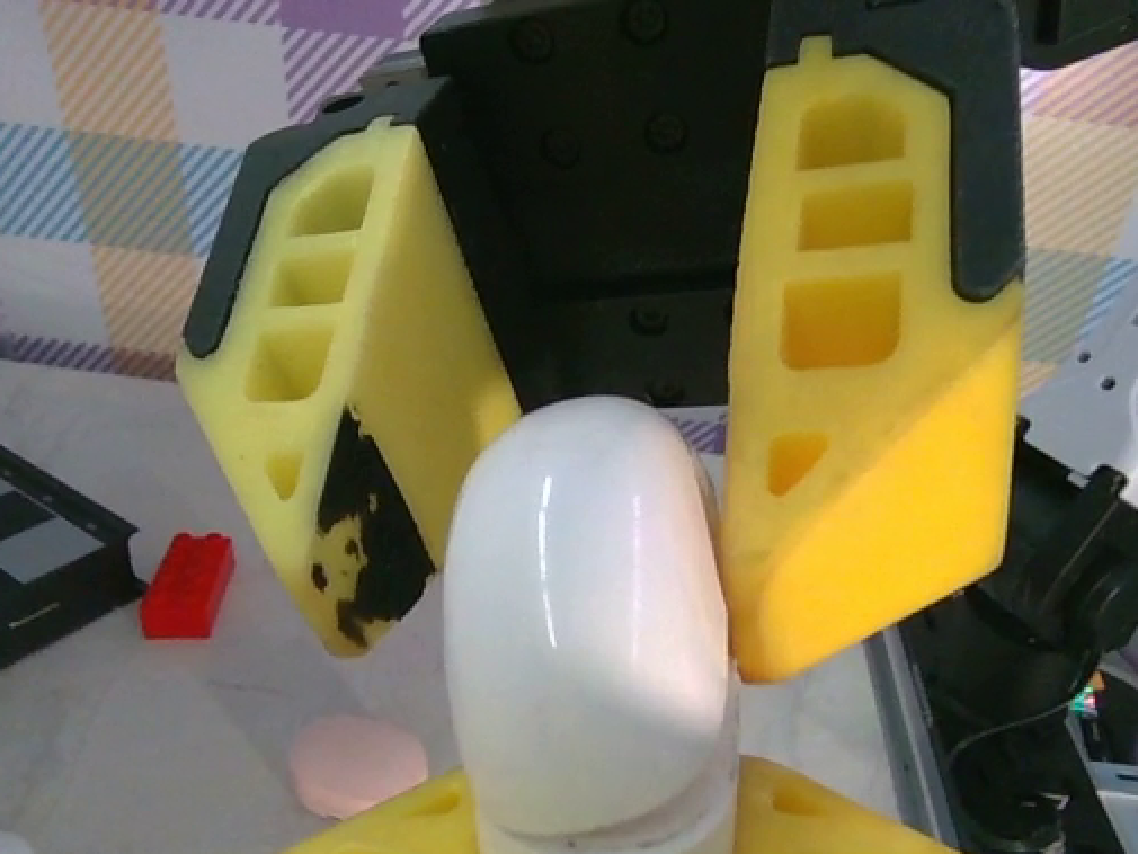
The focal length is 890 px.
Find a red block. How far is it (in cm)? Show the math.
Pixel: (185, 582)
Edges: (153, 575), (221, 599)
Apparent size = sqrt((221 - 153)**2 + (599 - 575)**2) = 72 px
Physical size ~ 3.8 cm
Depth = focal length * physical size / apparent size = 890 * 3.8 / 72 = 47.0 cm
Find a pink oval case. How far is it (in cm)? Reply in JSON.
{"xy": [357, 762], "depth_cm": 36.5}
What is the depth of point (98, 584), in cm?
44.6
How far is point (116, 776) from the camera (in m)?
0.38
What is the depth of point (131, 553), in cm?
50.2
